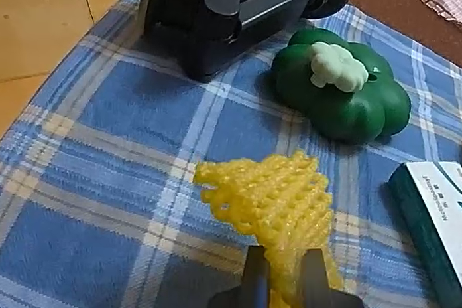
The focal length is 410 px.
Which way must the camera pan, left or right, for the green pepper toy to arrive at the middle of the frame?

Right

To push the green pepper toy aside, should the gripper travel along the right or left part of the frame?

Right

